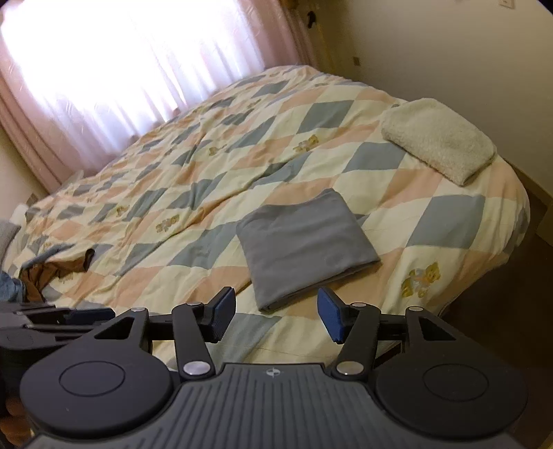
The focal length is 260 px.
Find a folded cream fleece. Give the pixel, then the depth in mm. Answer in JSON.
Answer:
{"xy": [439, 140], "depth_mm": 493}

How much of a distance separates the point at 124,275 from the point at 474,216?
0.86m

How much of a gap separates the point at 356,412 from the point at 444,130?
68.1cm

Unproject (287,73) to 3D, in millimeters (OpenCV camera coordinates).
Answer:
(72, -895, 1225)

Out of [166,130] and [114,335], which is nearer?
[114,335]

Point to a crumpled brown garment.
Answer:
(52, 271)

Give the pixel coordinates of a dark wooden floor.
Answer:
(501,311)

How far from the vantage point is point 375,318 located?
85mm

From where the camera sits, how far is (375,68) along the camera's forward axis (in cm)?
170.4

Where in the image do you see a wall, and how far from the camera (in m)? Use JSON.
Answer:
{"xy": [432, 45], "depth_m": 1.062}

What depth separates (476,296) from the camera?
31.22 inches

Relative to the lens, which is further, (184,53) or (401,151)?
(184,53)

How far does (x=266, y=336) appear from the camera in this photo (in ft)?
1.30

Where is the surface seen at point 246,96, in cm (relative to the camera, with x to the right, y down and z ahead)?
(-14.1, -70.9, 118.3)

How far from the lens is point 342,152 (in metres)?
0.65

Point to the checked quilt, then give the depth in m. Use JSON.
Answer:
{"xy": [179, 193], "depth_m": 0.784}

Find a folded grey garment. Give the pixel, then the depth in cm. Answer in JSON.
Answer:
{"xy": [306, 247], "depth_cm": 45.3}

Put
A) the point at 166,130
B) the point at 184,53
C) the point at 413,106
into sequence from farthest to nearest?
1. the point at 184,53
2. the point at 166,130
3. the point at 413,106

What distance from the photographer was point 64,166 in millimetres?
1638

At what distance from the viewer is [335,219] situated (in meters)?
0.47

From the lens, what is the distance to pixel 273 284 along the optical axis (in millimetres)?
431

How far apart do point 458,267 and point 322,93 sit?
73.7 centimetres

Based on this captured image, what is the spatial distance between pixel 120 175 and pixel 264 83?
2.944ft
